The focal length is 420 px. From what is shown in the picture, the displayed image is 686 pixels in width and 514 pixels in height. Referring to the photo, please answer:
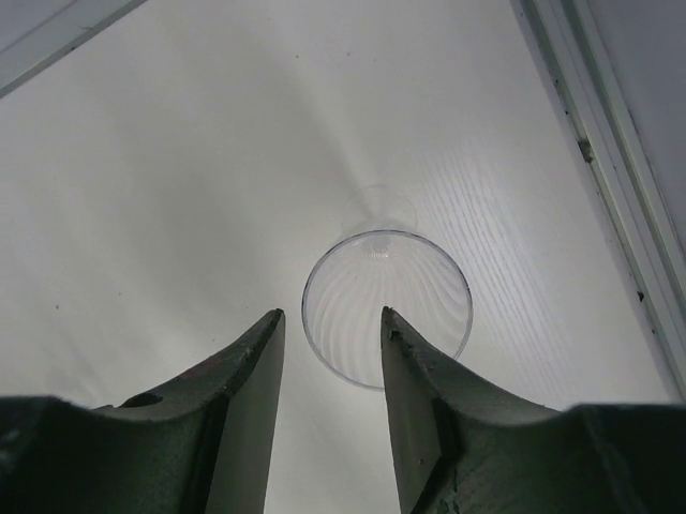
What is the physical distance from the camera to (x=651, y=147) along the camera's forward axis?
0.999 ft

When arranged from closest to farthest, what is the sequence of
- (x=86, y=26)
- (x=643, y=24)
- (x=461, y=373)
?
(x=461, y=373) < (x=643, y=24) < (x=86, y=26)

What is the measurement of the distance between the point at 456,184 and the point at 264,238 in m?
0.157

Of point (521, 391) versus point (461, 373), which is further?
point (521, 391)

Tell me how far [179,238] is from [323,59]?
18.1 cm

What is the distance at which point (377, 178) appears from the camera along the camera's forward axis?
12.74 inches

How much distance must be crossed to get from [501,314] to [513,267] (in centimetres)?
4.1

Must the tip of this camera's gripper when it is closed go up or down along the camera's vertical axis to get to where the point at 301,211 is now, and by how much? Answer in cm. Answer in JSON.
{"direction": "up", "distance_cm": 5.9}

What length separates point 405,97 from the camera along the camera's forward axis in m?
0.309

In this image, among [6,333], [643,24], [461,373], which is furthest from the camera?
[6,333]

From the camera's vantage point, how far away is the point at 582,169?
1.030ft

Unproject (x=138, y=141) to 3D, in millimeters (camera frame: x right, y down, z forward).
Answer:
(-162, -94, 330)

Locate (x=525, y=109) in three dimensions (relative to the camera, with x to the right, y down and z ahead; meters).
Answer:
(0.134, -0.111, 0.305)

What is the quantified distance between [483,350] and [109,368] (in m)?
0.334

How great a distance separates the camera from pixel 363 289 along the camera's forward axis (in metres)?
0.346

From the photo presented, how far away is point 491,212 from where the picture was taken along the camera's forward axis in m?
0.324

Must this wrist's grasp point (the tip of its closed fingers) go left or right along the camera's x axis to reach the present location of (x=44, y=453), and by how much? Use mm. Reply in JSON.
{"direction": "left", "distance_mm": 19}

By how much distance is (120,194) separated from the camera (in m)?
0.341

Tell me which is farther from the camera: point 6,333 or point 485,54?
point 6,333

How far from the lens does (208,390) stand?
0.256 feet

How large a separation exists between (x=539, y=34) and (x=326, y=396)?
33.0 centimetres

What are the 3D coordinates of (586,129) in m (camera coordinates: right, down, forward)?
(0.182, -0.098, 0.309)

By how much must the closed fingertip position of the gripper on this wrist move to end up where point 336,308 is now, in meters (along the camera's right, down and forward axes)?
(-0.002, 0.020, 0.202)

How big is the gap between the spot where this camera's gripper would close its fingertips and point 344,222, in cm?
19.2

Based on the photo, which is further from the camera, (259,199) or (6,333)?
(6,333)

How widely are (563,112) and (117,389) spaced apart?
44.2 centimetres

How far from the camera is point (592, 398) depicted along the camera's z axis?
1.169ft
